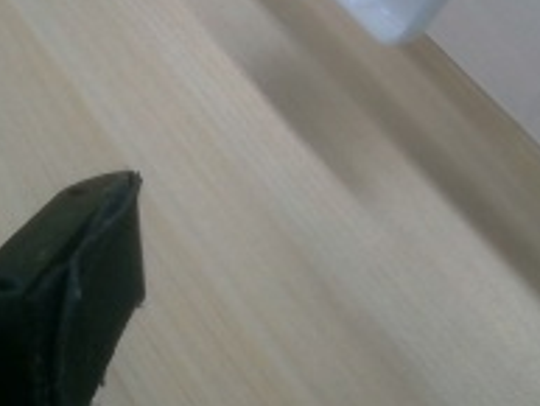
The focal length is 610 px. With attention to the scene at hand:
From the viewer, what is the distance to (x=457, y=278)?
0.178 m

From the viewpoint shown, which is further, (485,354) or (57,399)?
(485,354)

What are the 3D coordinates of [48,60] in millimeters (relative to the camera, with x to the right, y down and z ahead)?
(-74, -48, 205)

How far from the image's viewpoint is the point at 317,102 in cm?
19.6

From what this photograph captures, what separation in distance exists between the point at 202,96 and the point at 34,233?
0.126m

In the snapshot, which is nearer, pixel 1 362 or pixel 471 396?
pixel 1 362

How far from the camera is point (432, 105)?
19.4 centimetres

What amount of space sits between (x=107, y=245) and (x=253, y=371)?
0.100m

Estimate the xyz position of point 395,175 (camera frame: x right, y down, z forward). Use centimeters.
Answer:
(3.9, -0.9, 18.8)

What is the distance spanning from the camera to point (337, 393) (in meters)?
0.171

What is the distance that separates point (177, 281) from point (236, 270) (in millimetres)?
17

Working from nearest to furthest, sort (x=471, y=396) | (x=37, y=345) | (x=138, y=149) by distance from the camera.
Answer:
1. (x=37, y=345)
2. (x=471, y=396)
3. (x=138, y=149)

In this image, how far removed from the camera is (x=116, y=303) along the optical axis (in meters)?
0.088

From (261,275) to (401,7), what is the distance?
86mm

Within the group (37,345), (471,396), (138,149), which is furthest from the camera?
(138,149)

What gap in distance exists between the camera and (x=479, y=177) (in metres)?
0.187

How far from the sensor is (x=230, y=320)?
0.178 m

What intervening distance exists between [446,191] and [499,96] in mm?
38

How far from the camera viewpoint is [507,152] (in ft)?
0.619

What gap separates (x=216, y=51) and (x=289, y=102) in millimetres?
31

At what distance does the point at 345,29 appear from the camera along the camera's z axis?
0.669ft

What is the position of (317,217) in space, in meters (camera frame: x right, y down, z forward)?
(0.015, 0.004, 0.185)
